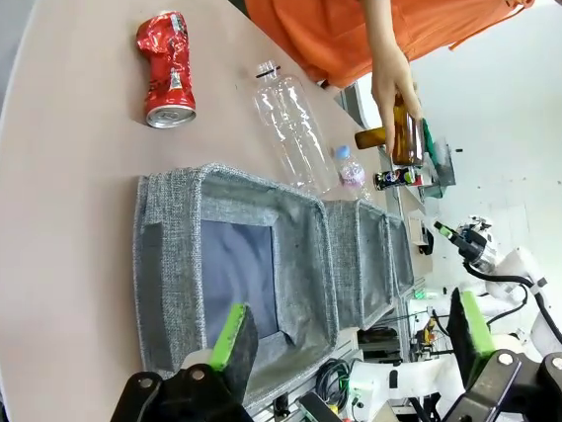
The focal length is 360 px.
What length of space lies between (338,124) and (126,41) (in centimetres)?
67.0

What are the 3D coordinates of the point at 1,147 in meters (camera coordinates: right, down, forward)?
(-0.215, -0.048, 0.213)

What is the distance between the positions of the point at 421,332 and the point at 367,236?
1.531 meters

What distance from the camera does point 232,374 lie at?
10.6 cm

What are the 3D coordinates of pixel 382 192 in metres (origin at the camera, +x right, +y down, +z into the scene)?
(0.356, -0.066, 1.218)

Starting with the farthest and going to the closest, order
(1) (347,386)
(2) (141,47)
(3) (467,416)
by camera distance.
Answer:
(1) (347,386) → (2) (141,47) → (3) (467,416)

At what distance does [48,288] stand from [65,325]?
33 millimetres

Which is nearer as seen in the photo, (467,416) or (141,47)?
(467,416)

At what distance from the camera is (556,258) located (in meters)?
2.635

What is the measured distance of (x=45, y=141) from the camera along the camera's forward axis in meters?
0.250

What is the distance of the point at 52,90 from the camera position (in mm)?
258

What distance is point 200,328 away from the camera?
26.1 centimetres

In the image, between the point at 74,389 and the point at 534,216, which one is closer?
the point at 74,389

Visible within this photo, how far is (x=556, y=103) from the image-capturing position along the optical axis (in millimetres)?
2640

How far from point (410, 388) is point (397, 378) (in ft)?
0.172

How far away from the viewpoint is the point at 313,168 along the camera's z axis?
2.370 ft

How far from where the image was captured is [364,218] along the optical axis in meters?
0.814

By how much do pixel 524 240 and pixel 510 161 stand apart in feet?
2.535

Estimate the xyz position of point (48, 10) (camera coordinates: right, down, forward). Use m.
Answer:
(-0.222, -0.190, 0.251)

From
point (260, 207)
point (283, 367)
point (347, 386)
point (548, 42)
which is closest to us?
point (283, 367)

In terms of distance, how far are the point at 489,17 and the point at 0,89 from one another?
0.908 m

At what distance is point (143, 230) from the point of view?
0.310 meters

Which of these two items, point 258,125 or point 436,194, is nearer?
point 258,125
